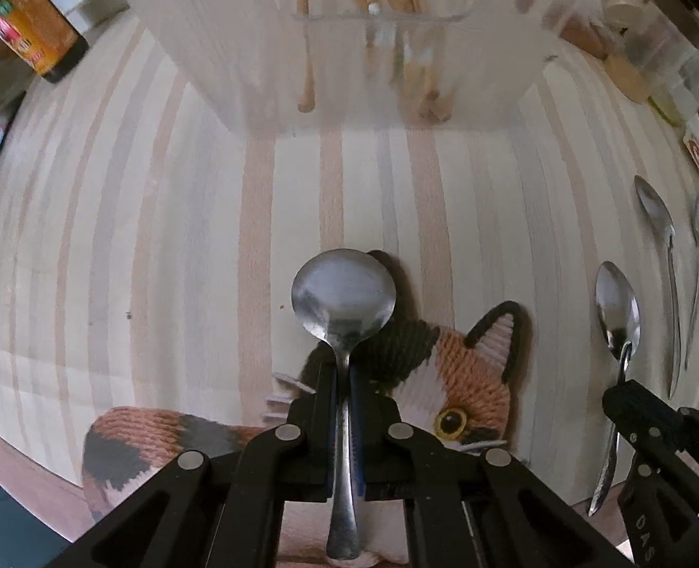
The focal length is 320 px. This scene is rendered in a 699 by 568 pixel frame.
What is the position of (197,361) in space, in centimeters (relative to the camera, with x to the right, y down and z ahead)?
(-7.5, 3.8, 13.7)

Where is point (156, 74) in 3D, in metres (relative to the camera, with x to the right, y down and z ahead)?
(-0.147, -0.162, 0.165)

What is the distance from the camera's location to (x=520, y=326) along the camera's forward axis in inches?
5.42

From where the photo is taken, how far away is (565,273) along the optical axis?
142 mm

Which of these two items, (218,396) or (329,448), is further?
(218,396)

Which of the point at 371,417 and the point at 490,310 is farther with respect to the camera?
the point at 490,310

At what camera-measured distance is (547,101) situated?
159mm

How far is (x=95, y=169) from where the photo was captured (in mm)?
155

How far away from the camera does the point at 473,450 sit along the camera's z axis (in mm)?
129

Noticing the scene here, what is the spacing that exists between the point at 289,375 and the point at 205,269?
66 millimetres

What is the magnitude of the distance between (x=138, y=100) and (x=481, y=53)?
225mm

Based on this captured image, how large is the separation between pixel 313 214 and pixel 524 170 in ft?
0.40

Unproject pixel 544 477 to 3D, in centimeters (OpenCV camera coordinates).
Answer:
(11.1, 10.9, 12.6)

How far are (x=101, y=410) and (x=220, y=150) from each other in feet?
0.57

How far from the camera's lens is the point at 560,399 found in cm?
13.3

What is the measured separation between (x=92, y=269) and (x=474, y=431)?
9.22 inches

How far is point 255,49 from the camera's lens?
0.09 metres

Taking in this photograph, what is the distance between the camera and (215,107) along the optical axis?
0.410ft

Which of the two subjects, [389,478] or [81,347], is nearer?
[389,478]

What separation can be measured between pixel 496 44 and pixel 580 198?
111mm

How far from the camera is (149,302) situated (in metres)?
0.14
